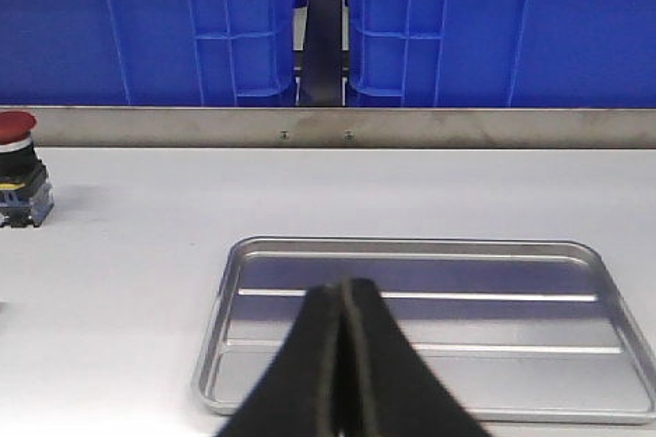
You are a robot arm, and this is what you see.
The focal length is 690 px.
Am I, at my fingertips, closer than 7 inches to the silver-grey metal tray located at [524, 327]? Reply YES or NO. -> NO
